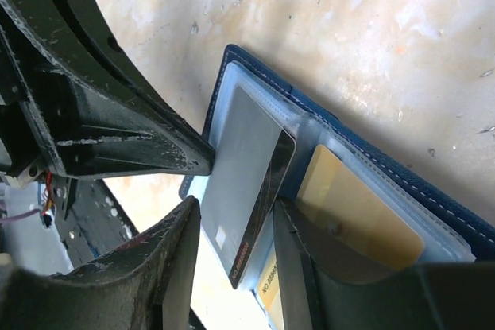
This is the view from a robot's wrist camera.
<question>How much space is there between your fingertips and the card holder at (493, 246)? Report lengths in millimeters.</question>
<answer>around 91 millimeters</answer>
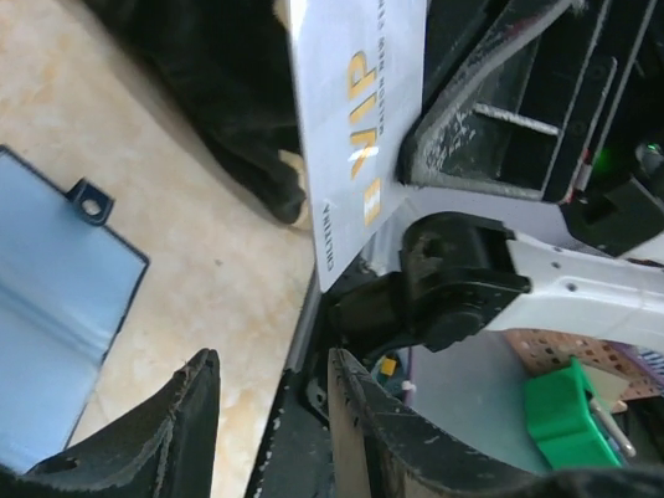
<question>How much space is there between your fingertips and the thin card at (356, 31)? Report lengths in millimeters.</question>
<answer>around 85 millimeters</answer>
